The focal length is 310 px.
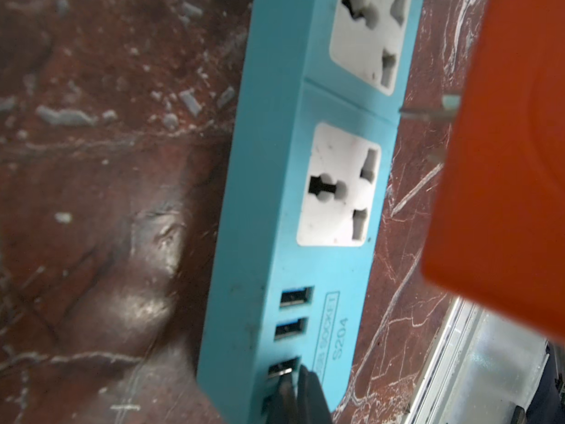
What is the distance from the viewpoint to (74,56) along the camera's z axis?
0.246 ft

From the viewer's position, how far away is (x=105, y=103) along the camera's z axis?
80 millimetres

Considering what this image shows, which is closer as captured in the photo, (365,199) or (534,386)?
(365,199)

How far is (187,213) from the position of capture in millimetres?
99

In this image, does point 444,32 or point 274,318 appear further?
point 444,32

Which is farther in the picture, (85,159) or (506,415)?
(506,415)

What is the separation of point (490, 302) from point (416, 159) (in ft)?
0.507

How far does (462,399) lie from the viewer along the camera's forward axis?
31.5cm

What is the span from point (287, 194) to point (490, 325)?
36.8cm

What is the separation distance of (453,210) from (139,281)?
0.086 metres

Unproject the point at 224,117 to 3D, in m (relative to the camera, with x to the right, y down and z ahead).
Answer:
(-0.019, -0.029, 0.101)

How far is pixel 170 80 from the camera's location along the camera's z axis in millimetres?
89

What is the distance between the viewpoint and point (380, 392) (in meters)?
0.206

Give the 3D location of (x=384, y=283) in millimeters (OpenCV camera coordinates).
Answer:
(62, 40, 184)

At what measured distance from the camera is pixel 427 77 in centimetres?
17.5

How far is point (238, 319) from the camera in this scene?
9.3 cm

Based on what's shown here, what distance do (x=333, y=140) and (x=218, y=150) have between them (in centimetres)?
3.8

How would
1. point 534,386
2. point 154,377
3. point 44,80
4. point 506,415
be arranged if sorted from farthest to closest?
point 534,386, point 506,415, point 154,377, point 44,80

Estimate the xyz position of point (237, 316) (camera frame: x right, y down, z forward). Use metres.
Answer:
(-0.013, 0.029, 0.093)

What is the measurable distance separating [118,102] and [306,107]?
49mm

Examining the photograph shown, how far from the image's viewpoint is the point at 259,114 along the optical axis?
0.090 m

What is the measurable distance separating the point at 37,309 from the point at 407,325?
207mm

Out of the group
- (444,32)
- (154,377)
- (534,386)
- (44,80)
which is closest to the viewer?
(44,80)
